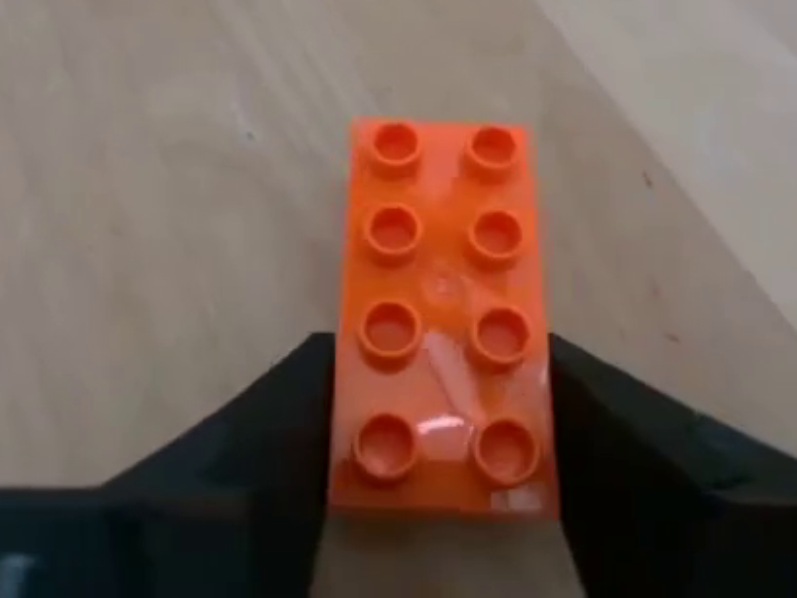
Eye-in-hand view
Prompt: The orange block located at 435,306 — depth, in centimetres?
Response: The orange block located at 435,306 sits about 9.4 cm away.

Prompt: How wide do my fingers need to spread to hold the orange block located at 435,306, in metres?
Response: 0.031 m

